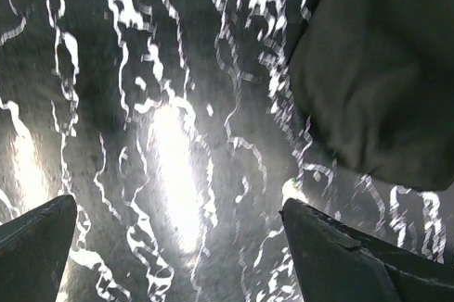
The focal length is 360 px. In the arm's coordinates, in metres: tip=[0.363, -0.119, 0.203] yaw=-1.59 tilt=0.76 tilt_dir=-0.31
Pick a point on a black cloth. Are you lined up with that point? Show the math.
Black cloth: at (384, 66)
Where the gripper would land if lowered straight down: (127, 146)
Error right in the image ≈ 0.258 m
Error up in the image ≈ 0.079 m
Image right, in the arm's axes = (cos(yaw), sin(yaw)) = (cos(-1.59), sin(-1.59)) = (-0.019, -1.000)
Image up, in the arm's axes = (-sin(yaw), cos(yaw)) = (1.000, -0.019)
Move = error right * image right + error up * image up = 0.258 * (-0.019, -1.000) + 0.079 * (1.000, -0.019) = (0.074, -0.260) m
New position = tip + move = (0.363, -0.119) + (0.074, -0.260) = (0.437, -0.379) m
Length of the move = sqrt(0.074^2 + (-0.260)^2) = 0.270 m
Lined up (within 0.02 m)? 0.270 >= 0.02, so no
